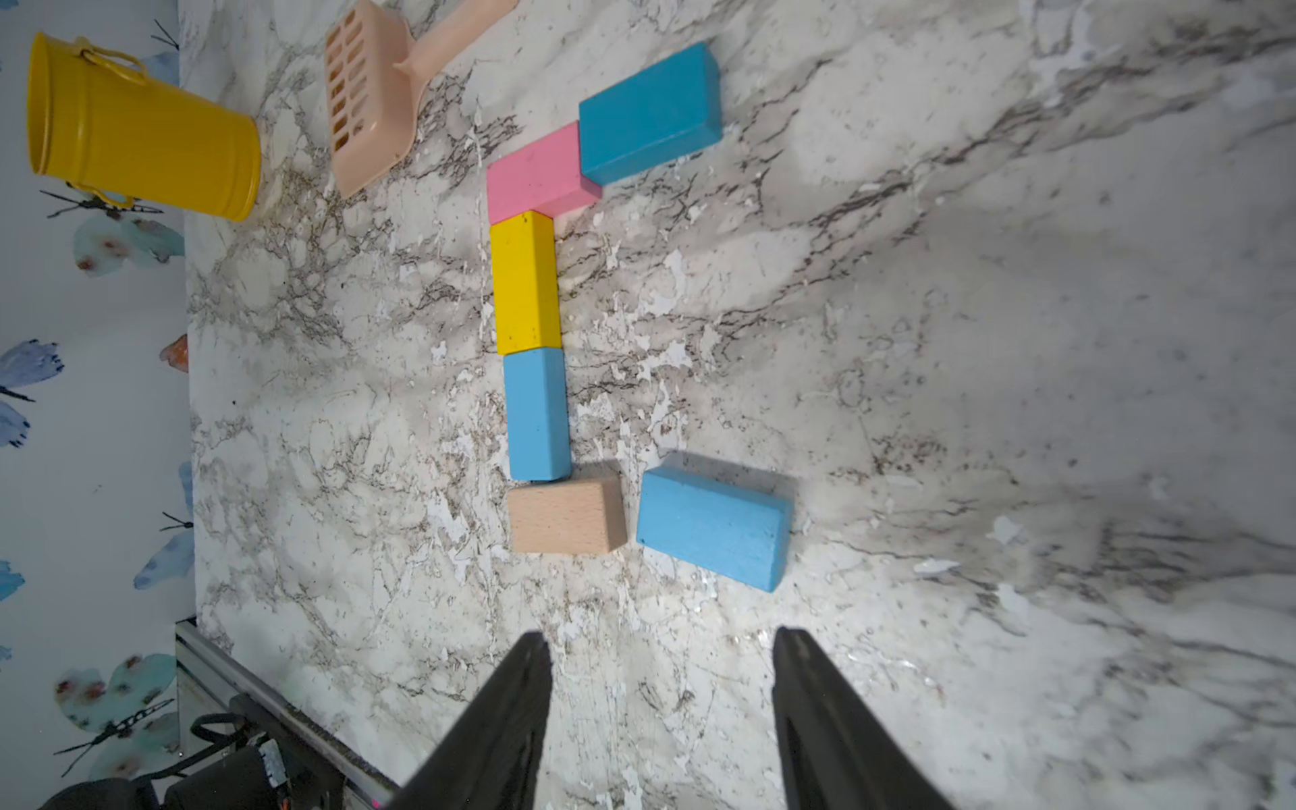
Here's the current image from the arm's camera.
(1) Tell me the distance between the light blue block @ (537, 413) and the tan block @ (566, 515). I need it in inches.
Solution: I'd say 1.8 inches.
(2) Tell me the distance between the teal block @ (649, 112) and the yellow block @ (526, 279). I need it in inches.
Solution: I'd say 3.4 inches.
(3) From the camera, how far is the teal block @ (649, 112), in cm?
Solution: That's 17.8 centimetres.
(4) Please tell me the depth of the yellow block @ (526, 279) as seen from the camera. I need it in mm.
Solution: Its depth is about 215 millimetres.
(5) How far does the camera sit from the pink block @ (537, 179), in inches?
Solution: Around 8.2 inches.
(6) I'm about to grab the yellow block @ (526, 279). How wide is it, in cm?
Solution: Maybe 3.2 centimetres.
